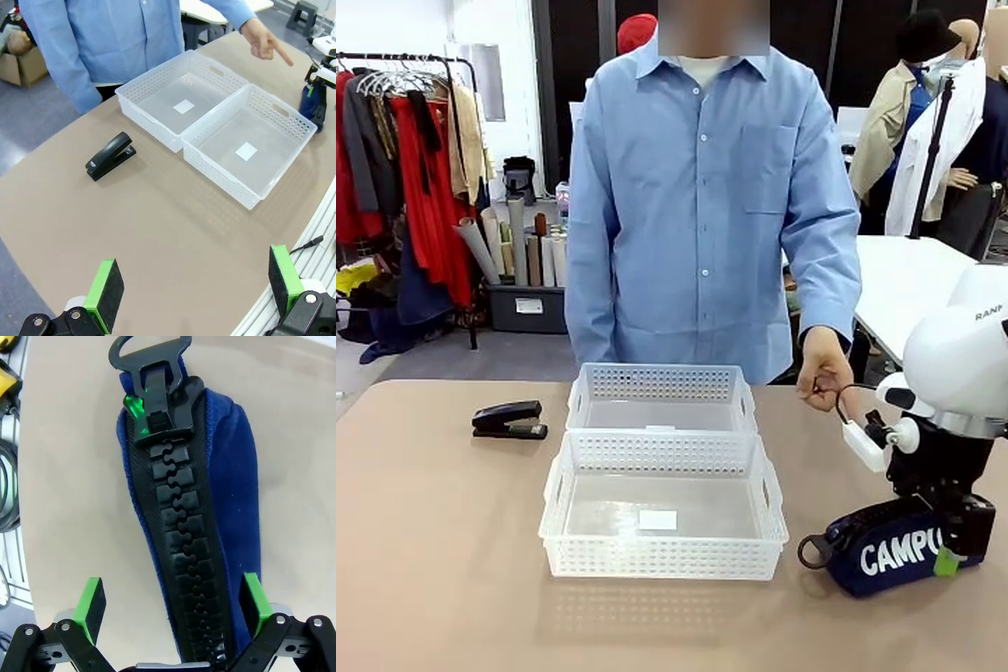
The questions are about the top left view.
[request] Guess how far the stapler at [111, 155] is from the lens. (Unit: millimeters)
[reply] 561 millimeters.
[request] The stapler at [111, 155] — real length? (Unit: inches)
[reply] 5 inches.
